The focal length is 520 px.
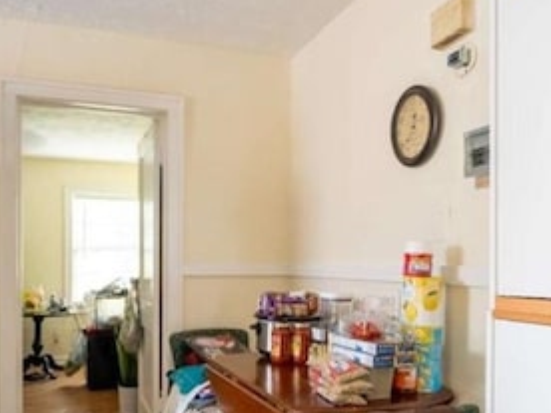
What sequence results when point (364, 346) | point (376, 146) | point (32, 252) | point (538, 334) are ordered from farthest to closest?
point (32, 252) → point (376, 146) → point (364, 346) → point (538, 334)

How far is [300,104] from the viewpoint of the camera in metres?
3.34

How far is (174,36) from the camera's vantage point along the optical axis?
3.18 metres

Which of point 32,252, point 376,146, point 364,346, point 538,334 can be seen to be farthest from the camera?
point 32,252

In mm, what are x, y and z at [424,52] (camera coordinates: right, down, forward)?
(597, -609, 2157)

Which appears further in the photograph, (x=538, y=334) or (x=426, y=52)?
(x=426, y=52)

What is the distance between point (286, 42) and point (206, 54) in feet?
1.64

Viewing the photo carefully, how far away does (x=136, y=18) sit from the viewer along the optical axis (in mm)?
2943

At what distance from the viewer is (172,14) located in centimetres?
289

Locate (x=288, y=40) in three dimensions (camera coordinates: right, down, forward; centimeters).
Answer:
(8, -98, 322)

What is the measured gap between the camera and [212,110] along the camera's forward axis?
329 centimetres

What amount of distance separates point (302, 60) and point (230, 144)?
0.68m

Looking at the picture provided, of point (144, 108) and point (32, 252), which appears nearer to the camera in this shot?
point (144, 108)

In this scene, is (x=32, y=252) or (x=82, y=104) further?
(x=32, y=252)

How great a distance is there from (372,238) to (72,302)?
4.72 meters

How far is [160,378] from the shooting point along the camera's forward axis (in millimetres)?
3057

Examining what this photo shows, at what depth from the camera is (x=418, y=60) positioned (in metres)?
2.19

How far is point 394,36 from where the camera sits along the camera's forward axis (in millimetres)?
2368

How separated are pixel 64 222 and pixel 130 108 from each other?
351 cm

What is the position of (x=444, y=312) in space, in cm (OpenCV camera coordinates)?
(60, 38, 183)

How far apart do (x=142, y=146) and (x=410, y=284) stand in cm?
274

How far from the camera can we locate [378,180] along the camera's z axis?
8.02 feet

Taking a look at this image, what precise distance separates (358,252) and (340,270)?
19 centimetres
